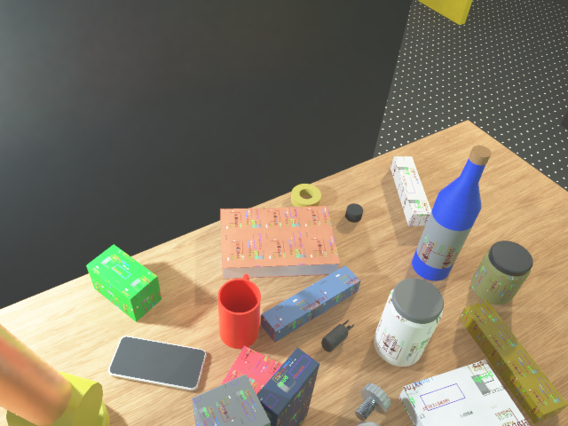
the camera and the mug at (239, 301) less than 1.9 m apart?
yep
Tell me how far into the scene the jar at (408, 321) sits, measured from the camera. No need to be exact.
0.82 m
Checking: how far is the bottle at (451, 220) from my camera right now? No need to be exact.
0.93 m
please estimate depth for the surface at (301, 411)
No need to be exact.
0.78 m
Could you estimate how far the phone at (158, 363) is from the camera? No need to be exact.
0.88 m
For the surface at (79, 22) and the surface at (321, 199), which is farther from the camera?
the surface at (321, 199)
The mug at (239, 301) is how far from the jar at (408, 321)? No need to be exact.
0.29 m
